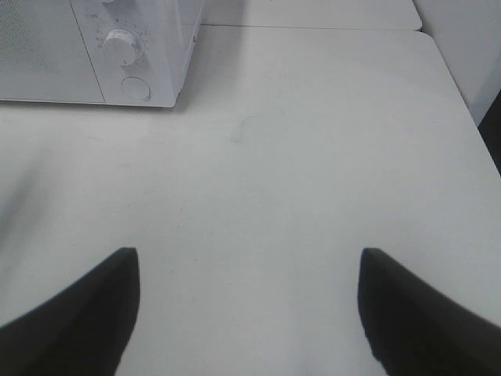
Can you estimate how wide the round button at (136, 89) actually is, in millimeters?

About 36 mm

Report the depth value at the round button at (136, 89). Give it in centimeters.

About 50.0 cm

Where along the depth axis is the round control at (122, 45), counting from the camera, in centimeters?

About 43.5 cm

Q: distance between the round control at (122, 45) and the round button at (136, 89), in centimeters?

About 7.4 cm

